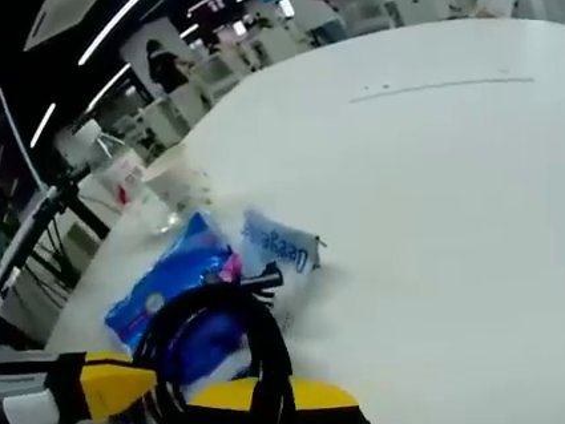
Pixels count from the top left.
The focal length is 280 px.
Q1. Which is more close to camera, the spot at (208, 36) or the spot at (415, 89)? Reply in plain English.
A1. The spot at (415, 89) is closer to the camera.

Q2. Which is the more distant of the spot at (128, 221) and the spot at (132, 29)? Reply in plain English.
A2. It would be the spot at (132, 29).

Q3. How far apart, point to point, are the spot at (346, 266) and the spot at (294, 11)? In centimeters, please. Reply in plain English.
A3. 272.1 centimeters

Q4. Estimate depth: the spot at (52, 202). In centimeters, please. Reply in plain English.
A4. Maybe 38.5 centimeters.

